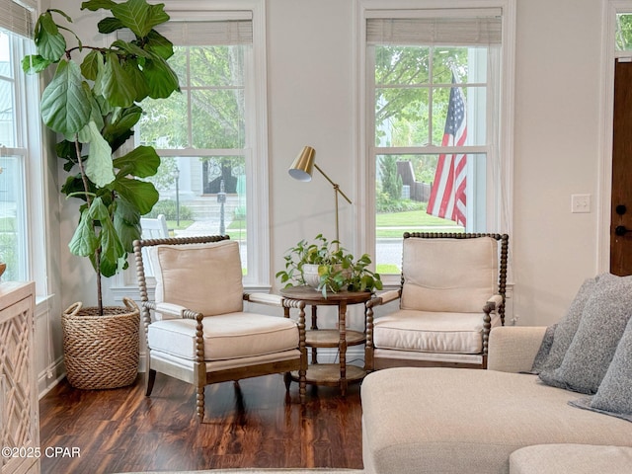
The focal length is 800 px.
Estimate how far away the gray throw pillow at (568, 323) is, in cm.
303.9
